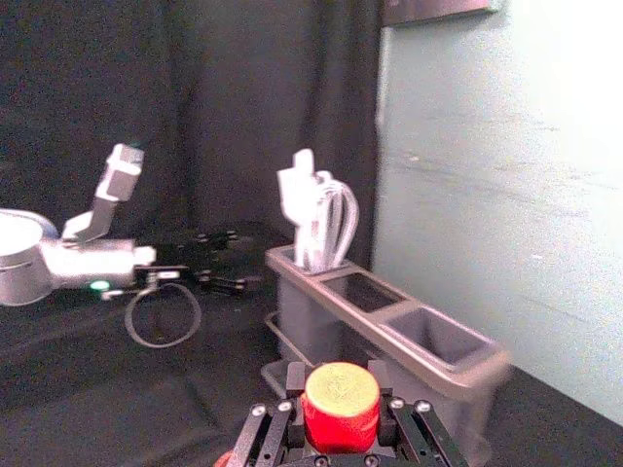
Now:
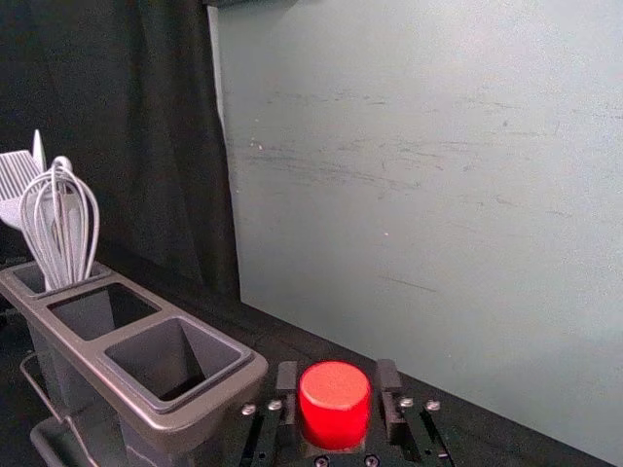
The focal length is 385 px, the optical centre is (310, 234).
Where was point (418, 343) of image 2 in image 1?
[554, 370]
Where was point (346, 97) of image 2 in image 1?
[515, 120]
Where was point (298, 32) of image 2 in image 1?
[473, 55]
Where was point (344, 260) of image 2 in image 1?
[484, 275]
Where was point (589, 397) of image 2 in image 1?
out of view
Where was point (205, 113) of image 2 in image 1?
[367, 122]
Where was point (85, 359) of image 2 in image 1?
[376, 325]
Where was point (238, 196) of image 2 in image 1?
[383, 200]
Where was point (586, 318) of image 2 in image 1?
out of view
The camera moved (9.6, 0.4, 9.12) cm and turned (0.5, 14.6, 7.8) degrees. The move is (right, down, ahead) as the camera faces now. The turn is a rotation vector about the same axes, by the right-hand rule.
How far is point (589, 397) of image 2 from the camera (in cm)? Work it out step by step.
Same point in image 1: out of view, so can't triangulate
Depth by eye: about 59.2 cm
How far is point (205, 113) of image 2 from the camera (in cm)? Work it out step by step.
Same point in image 1: (367, 122)
Lens distortion: small
Corrected for the turn = (367, 122) rotated by (-0.5, -14.6, -7.8) degrees = (253, 126)
Parallax in x = 253 - 205 = 48 px
Pixels from centre = 253 - 310 = -57 px
Depth = (focal length * move right - pixels from centre * move ahead) / parallax = (385 * 9.6 - (-57) * 9.12) / 48 = (3696 - (-519.84)) / 48 = 4215.84 / 48 = 87.8 cm
